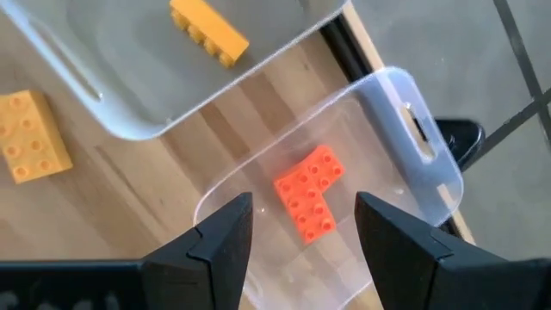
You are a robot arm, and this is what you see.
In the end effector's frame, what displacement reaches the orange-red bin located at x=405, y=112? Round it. right 10 centimeters, up 1 centimeter, forward 14 centimeters
